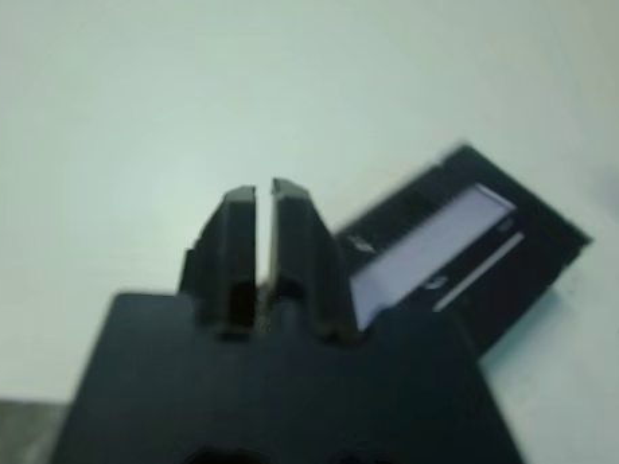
Taking depth into account, pixel 393,3 and the lid at 462,246 are 196 mm apart.
The 3D distance between pixel 599,389 and pixel 119,88 comes to 243 mm.
Between the lid at 462,246 and pixel 159,112, the one lying at greater depth is pixel 159,112.
The distance between the camera and pixel 599,389 comes out to 144 mm.
The z-distance from the camera to pixel 23,246 is 148 mm.
As far as I can tell, pixel 482,11 is 264 mm from the camera.
